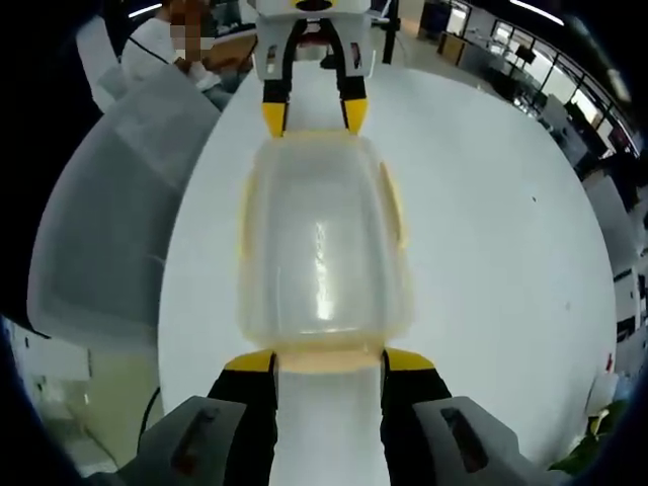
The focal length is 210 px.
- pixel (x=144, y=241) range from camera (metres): 0.201
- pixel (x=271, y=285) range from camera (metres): 0.185
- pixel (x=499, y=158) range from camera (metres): 0.288
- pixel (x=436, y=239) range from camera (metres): 0.218
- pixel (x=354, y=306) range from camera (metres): 0.177
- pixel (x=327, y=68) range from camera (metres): 0.391
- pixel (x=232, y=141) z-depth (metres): 0.278
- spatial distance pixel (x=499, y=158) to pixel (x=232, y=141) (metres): 0.482
